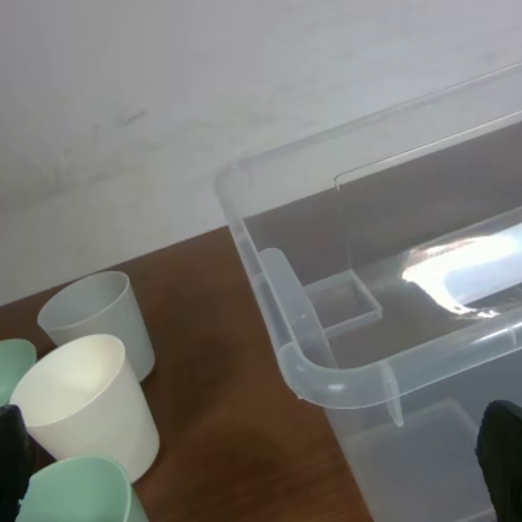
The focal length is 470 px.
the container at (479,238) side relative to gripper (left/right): right
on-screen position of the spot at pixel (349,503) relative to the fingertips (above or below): below
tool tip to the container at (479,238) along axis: 32.5cm
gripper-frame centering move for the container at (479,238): 20.0cm to the right / 9.7cm down
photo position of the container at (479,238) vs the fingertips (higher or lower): higher
